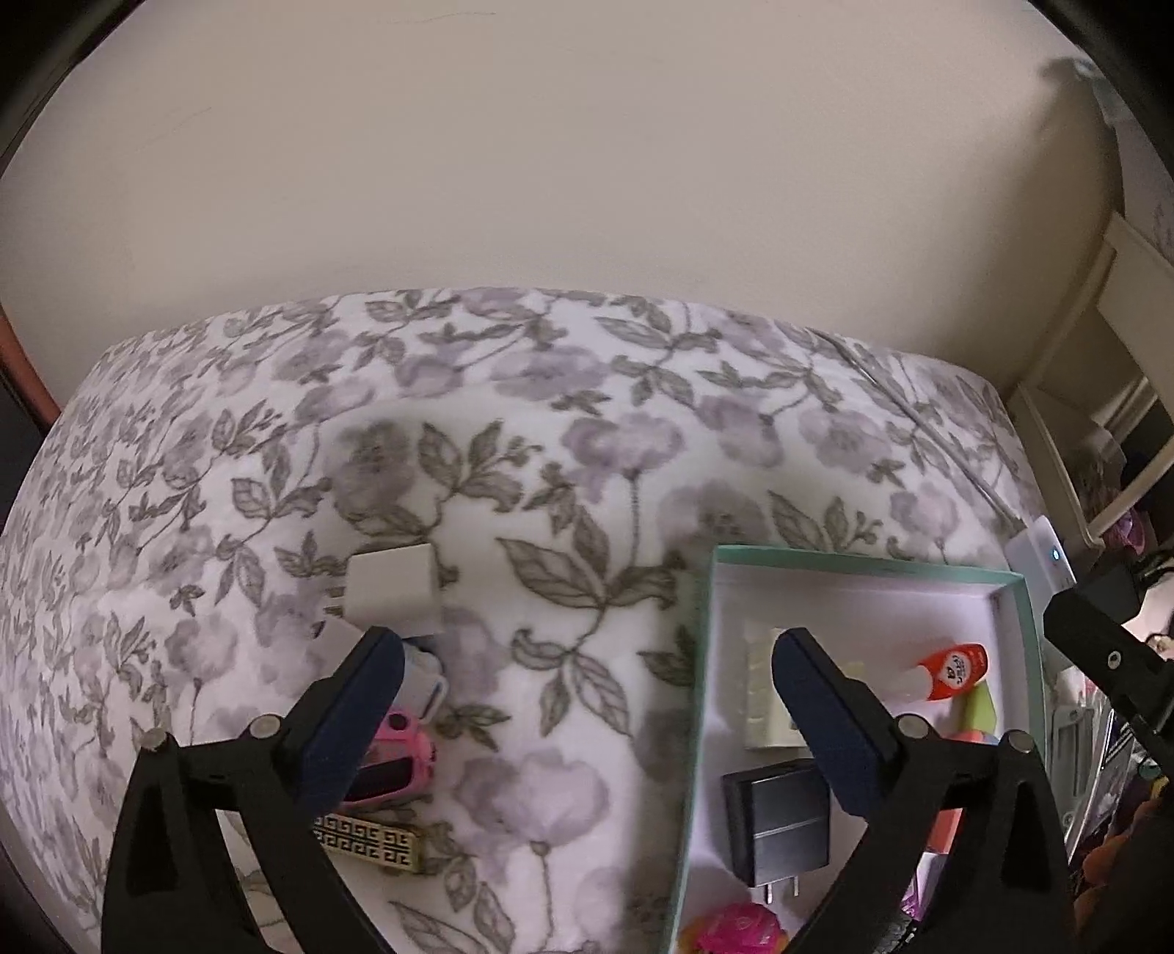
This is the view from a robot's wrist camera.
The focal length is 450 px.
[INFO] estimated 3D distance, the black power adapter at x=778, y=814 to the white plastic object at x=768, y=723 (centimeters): 5
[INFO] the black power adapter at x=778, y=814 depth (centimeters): 13
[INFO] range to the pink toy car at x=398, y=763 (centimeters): 15
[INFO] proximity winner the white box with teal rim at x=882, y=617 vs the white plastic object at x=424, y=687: white plastic object
